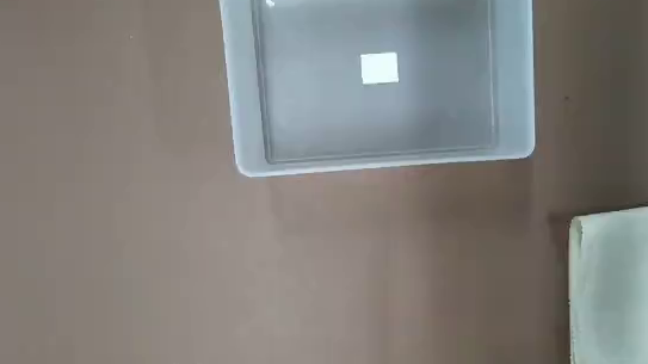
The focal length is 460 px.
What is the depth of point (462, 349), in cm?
63.0
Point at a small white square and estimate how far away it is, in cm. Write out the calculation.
Position in the image: (378, 66)
Edge pixels: (362, 69), (396, 67)
Apparent span = √((396 - 362)² + (69 - 67)²) = 34 px
True span ≈ 4.4 cm
Depth = focal length · true span / apparent span = 460 · 4.4 / 34 = 59.5 cm
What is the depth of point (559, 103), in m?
0.59
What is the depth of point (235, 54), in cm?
50.8
